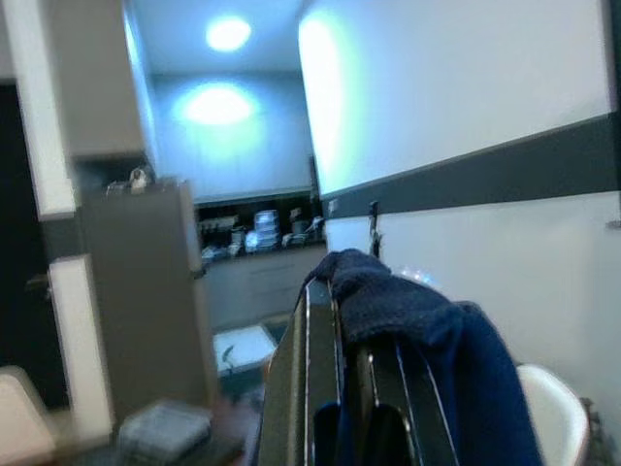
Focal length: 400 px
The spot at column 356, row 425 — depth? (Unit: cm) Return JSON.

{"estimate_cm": 7}

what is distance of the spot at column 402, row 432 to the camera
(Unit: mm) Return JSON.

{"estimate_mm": 66}

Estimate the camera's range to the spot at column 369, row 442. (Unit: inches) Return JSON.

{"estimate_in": 3}

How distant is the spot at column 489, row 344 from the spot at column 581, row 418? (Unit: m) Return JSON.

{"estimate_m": 0.68}

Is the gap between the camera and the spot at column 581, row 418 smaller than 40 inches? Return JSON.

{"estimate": true}

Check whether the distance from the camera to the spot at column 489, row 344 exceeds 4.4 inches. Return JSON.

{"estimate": false}

